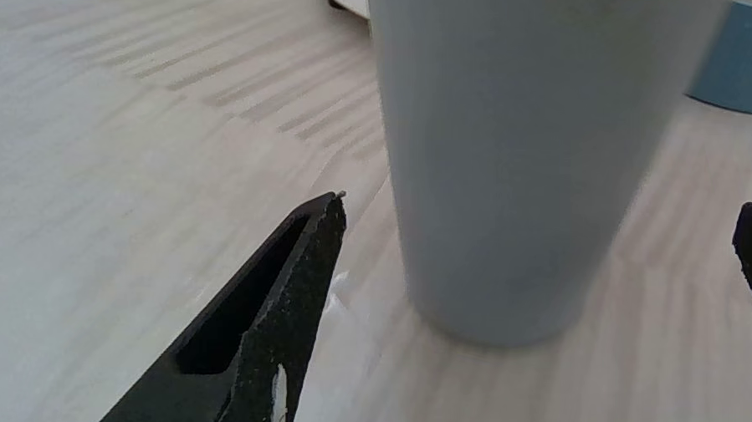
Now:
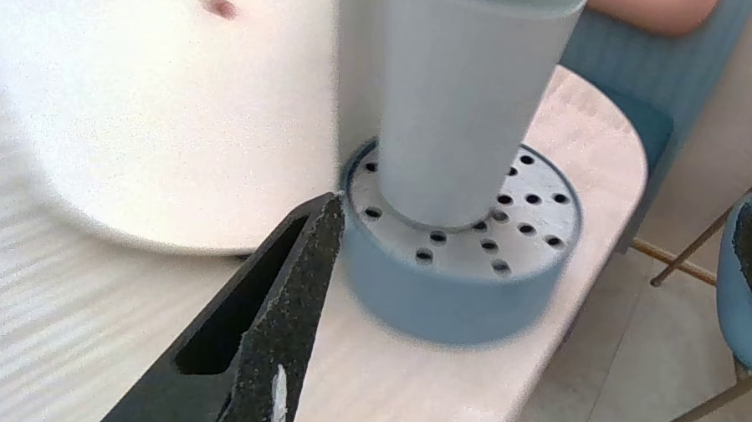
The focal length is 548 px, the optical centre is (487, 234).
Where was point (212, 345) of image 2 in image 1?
on the gripper
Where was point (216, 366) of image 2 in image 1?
on the gripper
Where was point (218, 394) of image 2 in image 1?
on the gripper
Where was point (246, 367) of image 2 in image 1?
on the gripper
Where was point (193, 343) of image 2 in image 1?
on the gripper
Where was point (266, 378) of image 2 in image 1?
on the gripper
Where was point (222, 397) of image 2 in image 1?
on the gripper
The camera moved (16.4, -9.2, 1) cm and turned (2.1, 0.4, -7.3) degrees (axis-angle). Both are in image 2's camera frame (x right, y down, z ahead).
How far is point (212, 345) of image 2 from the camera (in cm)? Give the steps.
Match in image 1: it moves with the camera, so can't triangulate
Estimated depth ~ 8.7 cm
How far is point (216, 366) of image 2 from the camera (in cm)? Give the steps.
Match in image 1: it moves with the camera, so can't triangulate
Estimated depth ~ 8.8 cm
